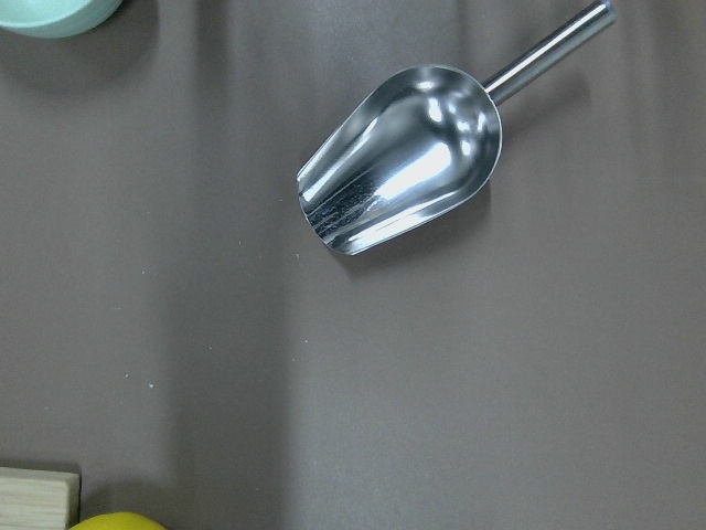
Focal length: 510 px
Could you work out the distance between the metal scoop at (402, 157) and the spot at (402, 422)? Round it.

19 cm

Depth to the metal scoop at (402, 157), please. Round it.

35 cm

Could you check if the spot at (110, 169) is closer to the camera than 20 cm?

no

